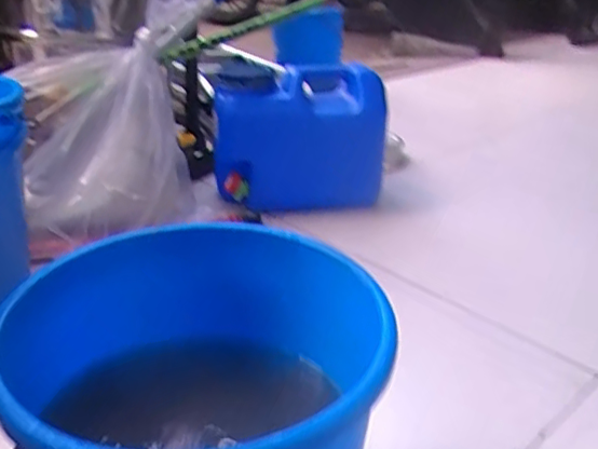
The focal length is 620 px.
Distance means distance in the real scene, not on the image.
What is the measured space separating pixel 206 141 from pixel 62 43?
14.33 inches

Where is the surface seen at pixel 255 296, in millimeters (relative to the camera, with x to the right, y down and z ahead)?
(-38, 62, 534)

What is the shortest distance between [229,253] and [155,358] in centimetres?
12.1

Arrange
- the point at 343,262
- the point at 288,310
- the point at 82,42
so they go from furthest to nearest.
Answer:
the point at 82,42
the point at 288,310
the point at 343,262

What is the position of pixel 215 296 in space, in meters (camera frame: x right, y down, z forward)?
(-0.074, 0.064, 0.547)

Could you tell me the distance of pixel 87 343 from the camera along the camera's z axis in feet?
1.84

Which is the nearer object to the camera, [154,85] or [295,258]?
[295,258]

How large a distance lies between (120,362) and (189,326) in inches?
2.82

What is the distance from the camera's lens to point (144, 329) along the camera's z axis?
56.1cm

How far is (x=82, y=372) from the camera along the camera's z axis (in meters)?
0.56

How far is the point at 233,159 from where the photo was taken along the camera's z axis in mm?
1138

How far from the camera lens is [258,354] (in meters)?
0.54

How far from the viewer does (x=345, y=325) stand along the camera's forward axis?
18.79 inches

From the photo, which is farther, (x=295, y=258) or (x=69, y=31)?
(x=69, y=31)

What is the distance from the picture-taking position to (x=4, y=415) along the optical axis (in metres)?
0.32

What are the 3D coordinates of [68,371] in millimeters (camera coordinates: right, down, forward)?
(-209, 133, 558)

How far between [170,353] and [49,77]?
0.60 m

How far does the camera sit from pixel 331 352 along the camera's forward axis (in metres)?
0.50

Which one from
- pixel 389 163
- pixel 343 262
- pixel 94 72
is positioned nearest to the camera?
pixel 343 262

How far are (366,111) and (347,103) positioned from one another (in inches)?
1.75

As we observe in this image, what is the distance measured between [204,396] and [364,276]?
19.7 centimetres

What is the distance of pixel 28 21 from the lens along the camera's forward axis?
42.62 inches
